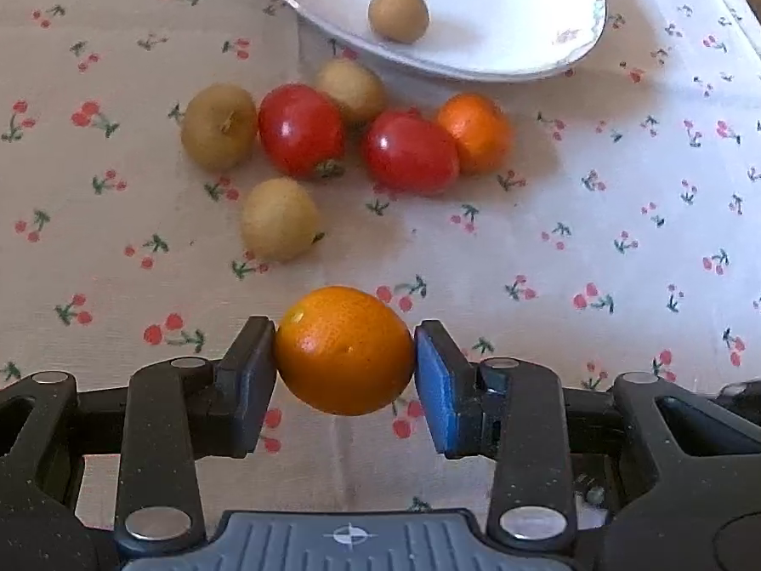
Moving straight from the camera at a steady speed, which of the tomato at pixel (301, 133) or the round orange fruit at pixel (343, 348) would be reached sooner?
the round orange fruit
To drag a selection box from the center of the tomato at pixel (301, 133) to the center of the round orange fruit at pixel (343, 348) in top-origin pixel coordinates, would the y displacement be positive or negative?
positive
